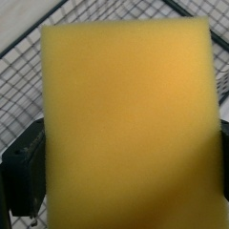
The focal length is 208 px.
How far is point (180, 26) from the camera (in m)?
0.07
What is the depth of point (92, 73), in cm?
7.2
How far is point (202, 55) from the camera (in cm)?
7.4
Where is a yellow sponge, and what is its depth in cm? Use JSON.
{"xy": [128, 124], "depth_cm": 7.2}
